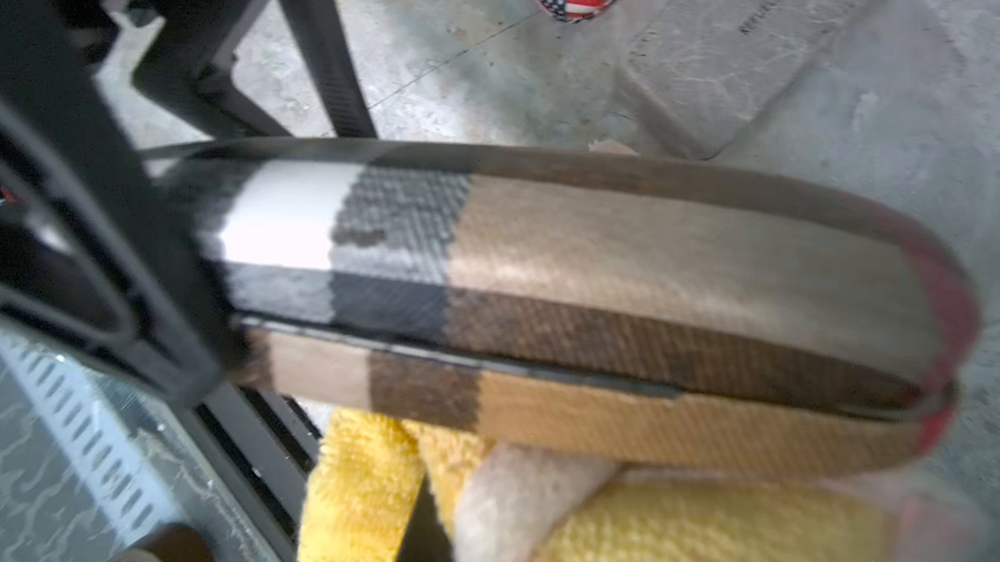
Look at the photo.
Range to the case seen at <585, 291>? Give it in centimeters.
5.4cm
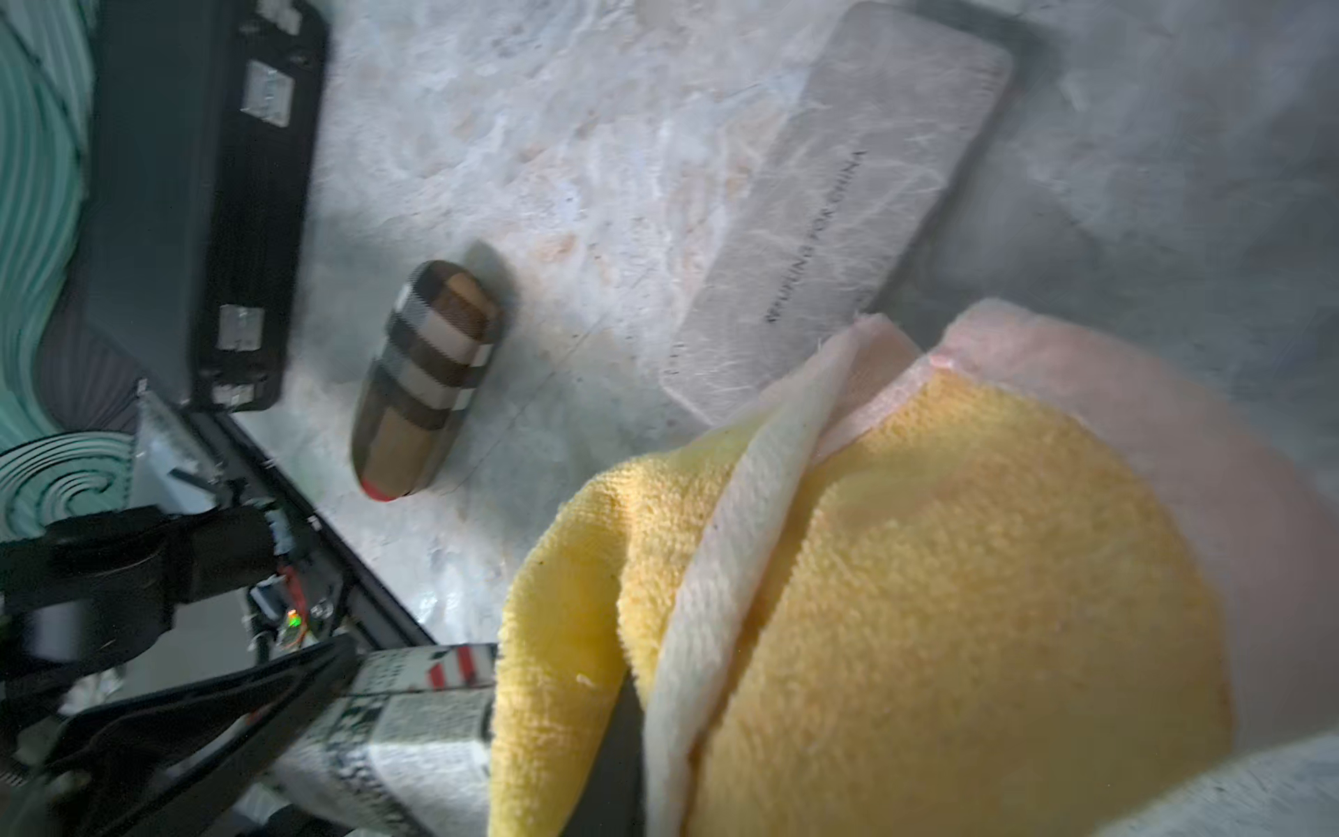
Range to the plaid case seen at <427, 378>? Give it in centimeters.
28.6cm
